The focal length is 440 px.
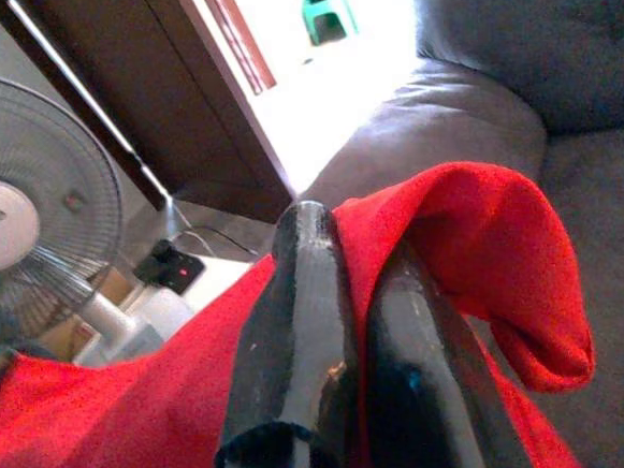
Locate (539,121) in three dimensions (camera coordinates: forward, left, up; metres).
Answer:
(0.642, -0.338, 0.167)

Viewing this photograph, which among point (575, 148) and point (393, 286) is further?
point (575, 148)

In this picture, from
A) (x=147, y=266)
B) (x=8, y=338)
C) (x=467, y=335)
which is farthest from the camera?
(x=147, y=266)

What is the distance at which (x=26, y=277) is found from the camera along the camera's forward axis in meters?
0.533

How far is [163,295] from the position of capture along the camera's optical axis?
887 millimetres

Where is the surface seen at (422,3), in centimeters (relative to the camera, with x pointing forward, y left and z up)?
(67.4, -17.4, 36.5)

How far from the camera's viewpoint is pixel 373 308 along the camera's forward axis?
64 millimetres

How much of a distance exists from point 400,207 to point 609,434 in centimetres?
41.8

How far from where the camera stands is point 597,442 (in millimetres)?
371

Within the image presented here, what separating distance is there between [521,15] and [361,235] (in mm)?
667

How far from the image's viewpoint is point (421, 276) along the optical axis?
67mm

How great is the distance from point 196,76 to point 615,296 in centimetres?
104.4

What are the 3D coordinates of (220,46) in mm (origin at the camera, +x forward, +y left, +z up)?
(1045, 226, 462)

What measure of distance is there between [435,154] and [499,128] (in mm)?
124

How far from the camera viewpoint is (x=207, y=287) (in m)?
0.912

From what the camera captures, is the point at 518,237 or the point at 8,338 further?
the point at 8,338

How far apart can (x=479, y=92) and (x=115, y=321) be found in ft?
2.394

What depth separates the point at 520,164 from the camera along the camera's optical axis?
0.578 m

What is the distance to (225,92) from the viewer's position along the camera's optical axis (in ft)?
3.624

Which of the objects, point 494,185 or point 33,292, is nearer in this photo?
point 494,185

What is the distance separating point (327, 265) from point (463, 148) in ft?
1.762

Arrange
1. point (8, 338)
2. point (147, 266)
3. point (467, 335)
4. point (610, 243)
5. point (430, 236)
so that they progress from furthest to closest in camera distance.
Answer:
point (147, 266) → point (8, 338) → point (610, 243) → point (430, 236) → point (467, 335)

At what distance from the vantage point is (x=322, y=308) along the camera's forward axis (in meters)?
0.059
